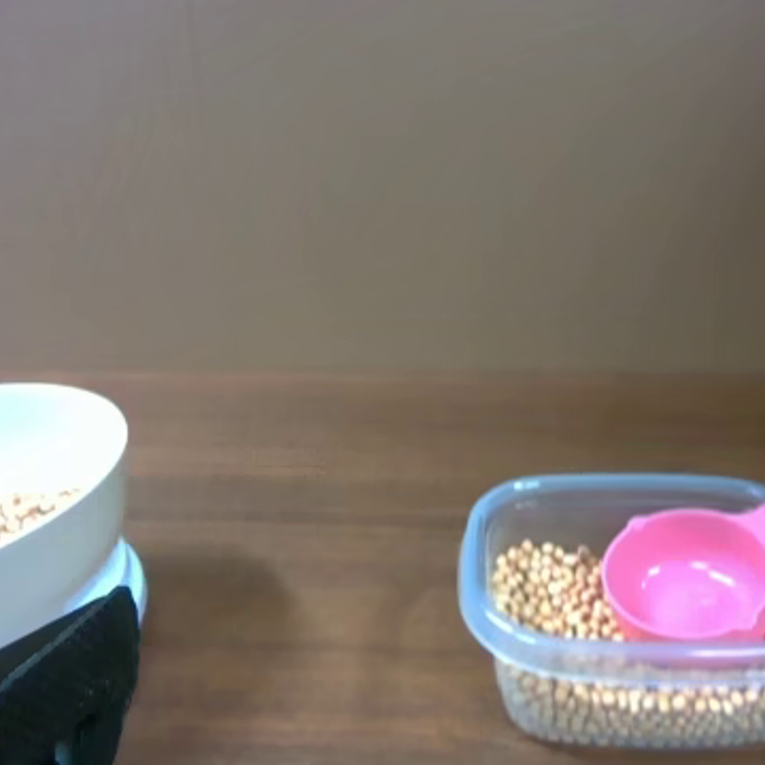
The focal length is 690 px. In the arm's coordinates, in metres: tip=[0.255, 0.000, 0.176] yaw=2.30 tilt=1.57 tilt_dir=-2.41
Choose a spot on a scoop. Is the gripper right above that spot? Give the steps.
Scoop: at (689, 564)
Where the gripper would land: below the picture
Offset right in the picture ≈ 0.103 m
Offset up in the picture ≈ 0.193 m
Picture right, in the arm's axes = (cos(yaw), sin(yaw)) = (cos(2.30), sin(2.30)) = (-0.666, 0.746)
Picture up, in the arm's axes = (-sin(yaw), cos(yaw)) = (-0.746, -0.666)
Move = offset right · picture right + offset up · picture up = 0.103 · (-0.666, 0.746) + 0.193 · (-0.746, -0.666) = (-0.213, -0.052) m
Goal = tip + move = (0.255, 0.000) + (-0.213, -0.052) = (0.042, -0.052) m
Distance to move = √((-0.213)² + (-0.052)²) = 0.219 m
Lined up (within 0.02 m)? 0.219 ≥ 0.02, so no
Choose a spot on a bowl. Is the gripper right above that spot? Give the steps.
Bowl: at (24, 436)
Where the gripper would land: below the picture
Offset right in the picture ≈ -0.245 m
Offset up in the picture ≈ 0.253 m
Picture right, in the arm's axes = (cos(yaw), sin(yaw)) = (cos(2.30), sin(2.30)) = (-0.666, 0.746)
Picture up, in the arm's axes = (-sin(yaw), cos(yaw)) = (-0.746, -0.666)
Move = offset right · picture right + offset up · picture up = -0.245 · (-0.666, 0.746) + 0.253 · (-0.746, -0.666) = (-0.026, -0.351) m
Goal = tip + move = (0.255, 0.000) + (-0.026, -0.351) = (0.229, -0.351) m
Distance to move = √((-0.026)² + (-0.351)²) = 0.352 m
Lined up (within 0.02 m)? 0.352 ≥ 0.02, so no
